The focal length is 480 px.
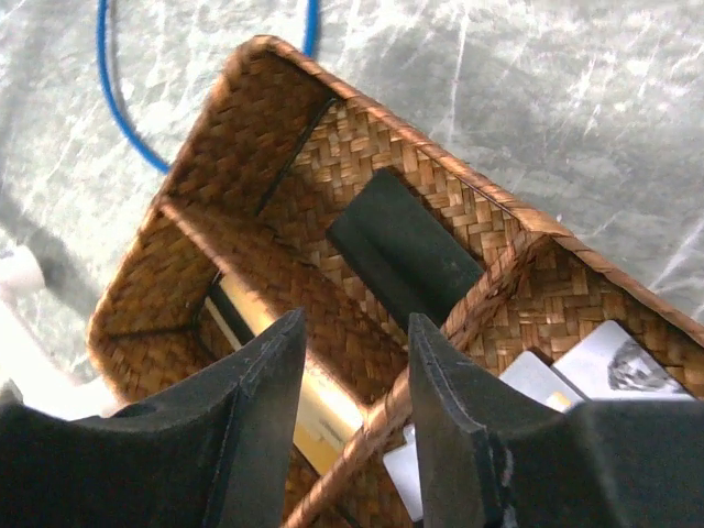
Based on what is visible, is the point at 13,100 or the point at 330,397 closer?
the point at 330,397

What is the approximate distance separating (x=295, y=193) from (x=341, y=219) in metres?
0.038

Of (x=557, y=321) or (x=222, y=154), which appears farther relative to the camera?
(x=222, y=154)

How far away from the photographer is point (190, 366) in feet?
0.973

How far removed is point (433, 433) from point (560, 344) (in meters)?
0.164

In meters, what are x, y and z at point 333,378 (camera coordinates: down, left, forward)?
(0.045, 0.007, 0.188)

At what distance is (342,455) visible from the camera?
0.185m

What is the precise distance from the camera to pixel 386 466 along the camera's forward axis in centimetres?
25.6

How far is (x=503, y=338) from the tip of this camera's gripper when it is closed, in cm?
11.4

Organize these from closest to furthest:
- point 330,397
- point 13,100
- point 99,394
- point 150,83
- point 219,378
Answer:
point 219,378, point 330,397, point 99,394, point 150,83, point 13,100

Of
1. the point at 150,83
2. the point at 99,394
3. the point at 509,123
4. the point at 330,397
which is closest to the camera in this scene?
the point at 509,123

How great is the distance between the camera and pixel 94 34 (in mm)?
392

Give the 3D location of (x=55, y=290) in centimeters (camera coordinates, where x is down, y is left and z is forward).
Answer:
(2.2, 24.3, 39.9)

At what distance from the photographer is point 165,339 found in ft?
0.984

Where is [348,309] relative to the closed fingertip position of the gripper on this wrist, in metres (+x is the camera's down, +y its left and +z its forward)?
(0.007, 0.003, 0.109)

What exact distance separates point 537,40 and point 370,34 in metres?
0.096

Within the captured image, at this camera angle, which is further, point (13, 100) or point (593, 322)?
point (13, 100)

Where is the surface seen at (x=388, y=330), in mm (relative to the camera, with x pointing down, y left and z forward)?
(36, -20, 262)

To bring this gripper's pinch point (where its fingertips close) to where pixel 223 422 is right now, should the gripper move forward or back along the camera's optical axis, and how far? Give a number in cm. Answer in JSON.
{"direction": "back", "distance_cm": 7.8}

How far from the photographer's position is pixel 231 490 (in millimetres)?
74

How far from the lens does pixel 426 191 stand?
256mm

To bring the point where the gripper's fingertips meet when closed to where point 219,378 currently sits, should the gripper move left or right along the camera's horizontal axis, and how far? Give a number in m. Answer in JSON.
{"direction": "left", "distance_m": 0.026}

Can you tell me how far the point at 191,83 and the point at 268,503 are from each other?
1.028 feet

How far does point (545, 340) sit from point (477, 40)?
0.521 ft

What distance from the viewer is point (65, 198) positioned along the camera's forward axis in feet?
1.308

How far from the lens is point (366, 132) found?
27.2 centimetres

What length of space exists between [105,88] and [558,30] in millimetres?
322
